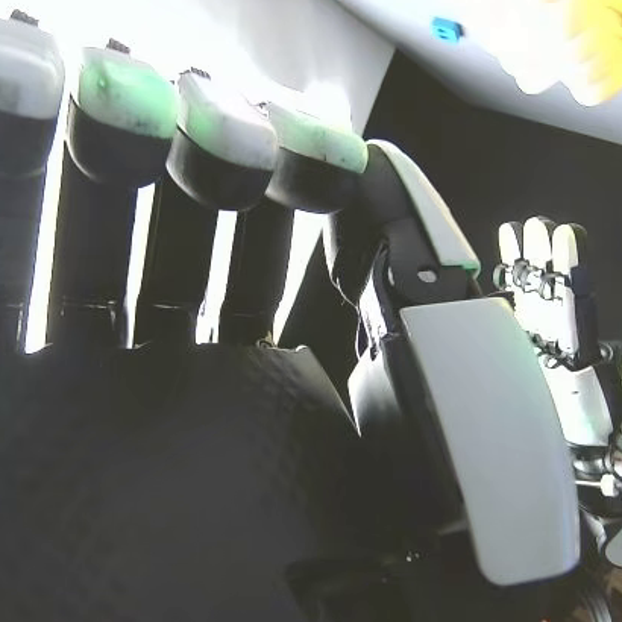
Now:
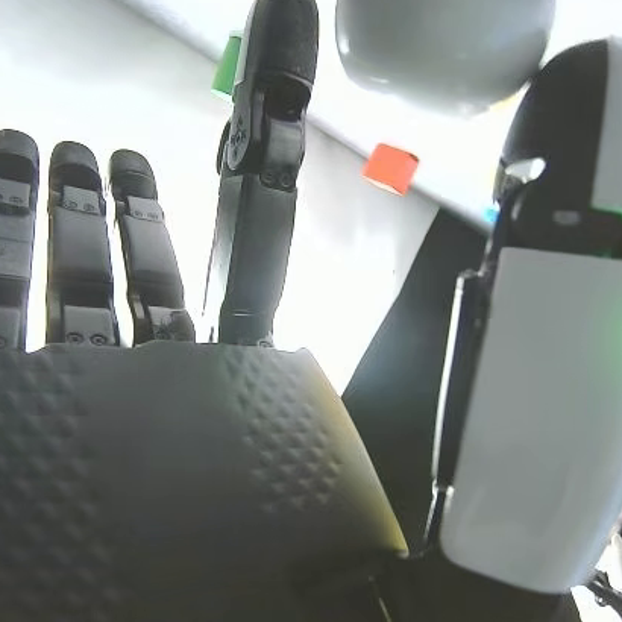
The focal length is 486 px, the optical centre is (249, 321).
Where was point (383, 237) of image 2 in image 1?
[333, 83]
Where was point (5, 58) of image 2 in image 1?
out of view
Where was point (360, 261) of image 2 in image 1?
[312, 110]
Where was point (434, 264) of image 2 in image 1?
[391, 117]
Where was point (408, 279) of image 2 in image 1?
[366, 135]
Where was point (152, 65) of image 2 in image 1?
out of view
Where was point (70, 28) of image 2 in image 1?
out of view
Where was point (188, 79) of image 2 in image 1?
out of view
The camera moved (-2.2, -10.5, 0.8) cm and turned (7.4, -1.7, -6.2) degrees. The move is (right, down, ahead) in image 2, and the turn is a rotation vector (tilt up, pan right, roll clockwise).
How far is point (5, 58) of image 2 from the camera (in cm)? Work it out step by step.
In image 1: out of view, so can't triangulate
Depth ≈ 31.6 cm
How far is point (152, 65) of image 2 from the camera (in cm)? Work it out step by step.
In image 1: out of view, so can't triangulate
Depth ≈ 37.8 cm
